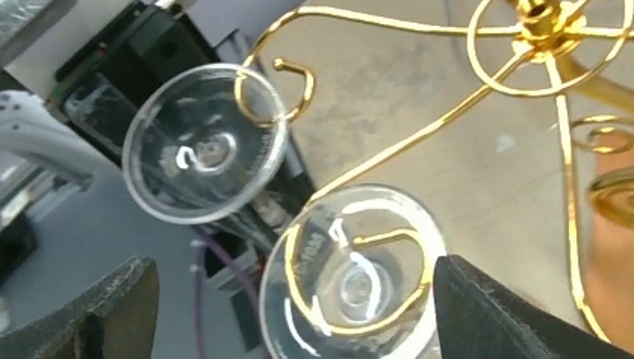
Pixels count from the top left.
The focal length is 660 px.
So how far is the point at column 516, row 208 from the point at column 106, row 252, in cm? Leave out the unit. 51.8
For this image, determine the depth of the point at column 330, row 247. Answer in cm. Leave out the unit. 22.1
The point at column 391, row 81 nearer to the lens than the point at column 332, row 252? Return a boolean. false
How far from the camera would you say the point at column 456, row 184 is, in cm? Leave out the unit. 60.0
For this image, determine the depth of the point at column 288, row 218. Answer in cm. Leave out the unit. 30.1
